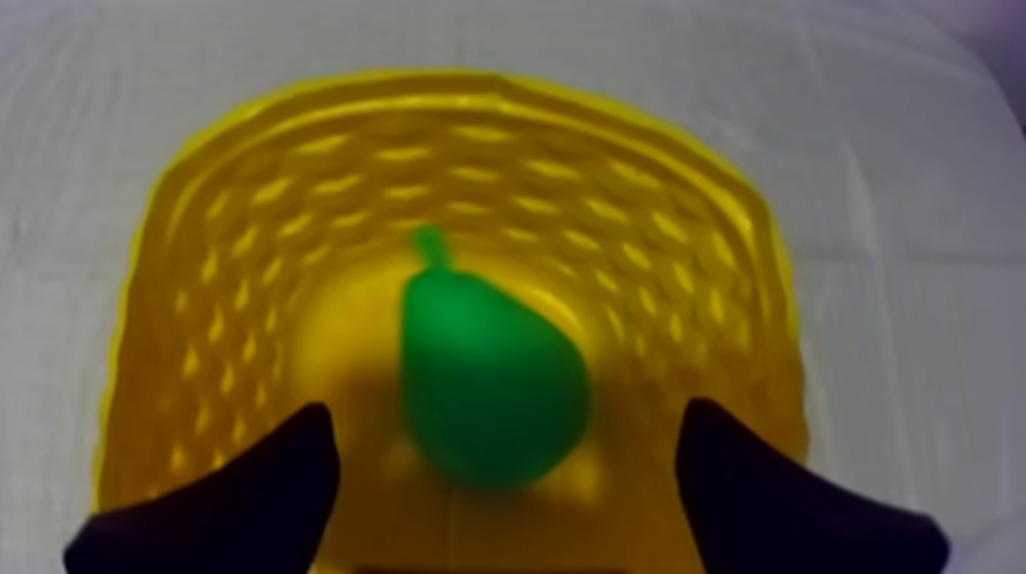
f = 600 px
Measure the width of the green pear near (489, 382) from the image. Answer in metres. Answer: 0.084 metres
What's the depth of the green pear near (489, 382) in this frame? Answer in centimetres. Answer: 22.4 centimetres
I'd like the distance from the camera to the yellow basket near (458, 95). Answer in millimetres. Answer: 163 millimetres
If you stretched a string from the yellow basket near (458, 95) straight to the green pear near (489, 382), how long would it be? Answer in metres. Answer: 0.110 metres
